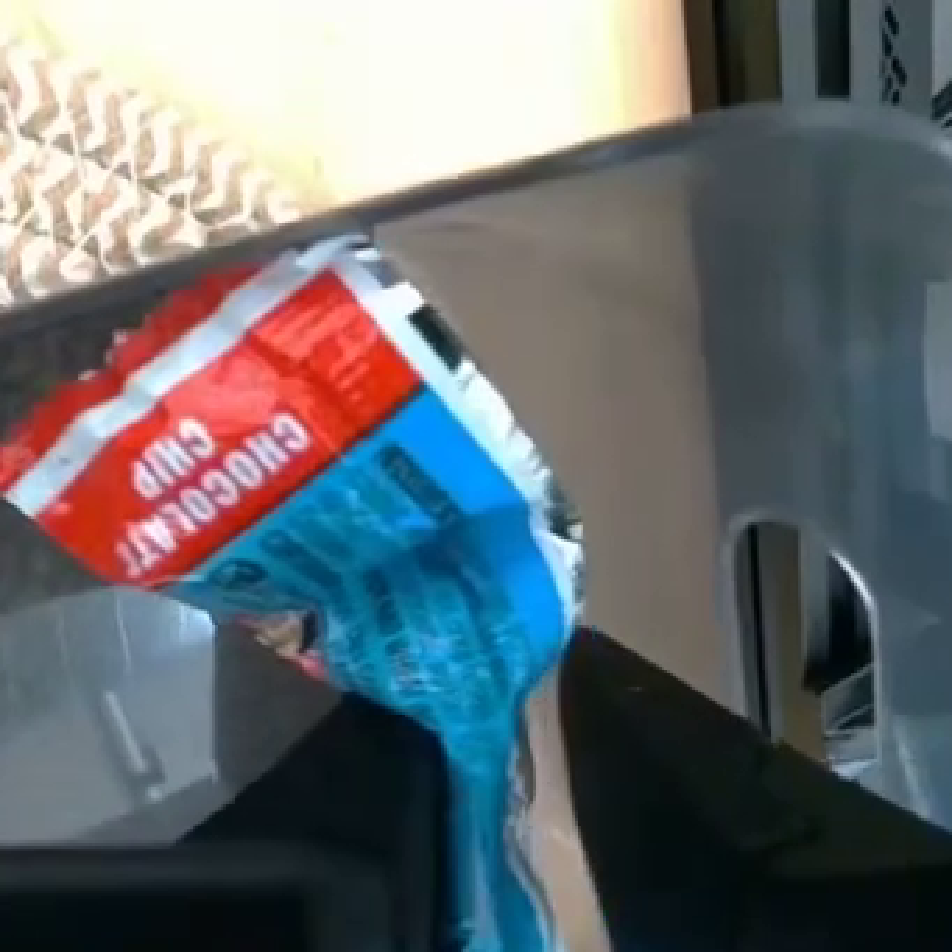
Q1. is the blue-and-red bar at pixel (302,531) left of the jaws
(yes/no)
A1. Yes

